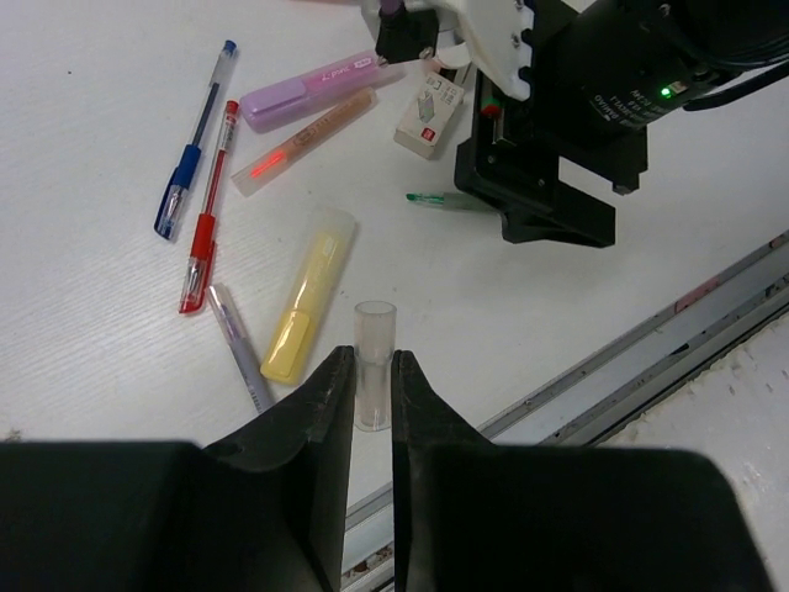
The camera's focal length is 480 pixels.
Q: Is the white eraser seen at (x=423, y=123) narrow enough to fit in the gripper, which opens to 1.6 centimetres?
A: No
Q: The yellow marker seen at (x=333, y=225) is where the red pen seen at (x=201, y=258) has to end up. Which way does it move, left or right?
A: right
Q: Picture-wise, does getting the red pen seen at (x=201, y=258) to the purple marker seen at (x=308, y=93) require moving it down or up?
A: up
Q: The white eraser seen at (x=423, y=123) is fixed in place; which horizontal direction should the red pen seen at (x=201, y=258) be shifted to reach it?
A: right
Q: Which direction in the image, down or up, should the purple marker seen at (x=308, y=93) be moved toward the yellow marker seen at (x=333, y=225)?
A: down
